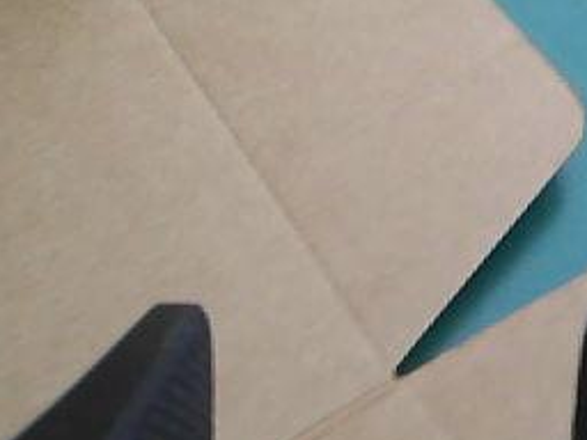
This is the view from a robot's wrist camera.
The depth of the surface at [276, 271] is 33.4 cm.
The depth at the surface at [505, 108] is 36.5 cm.
Seen from the camera, of the surface at [466, 406] and the surface at [145, 35] the further one is the surface at [145, 35].
The estimated distance from the surface at [58, 118] to the surface at [60, 35] is 3.7 cm.
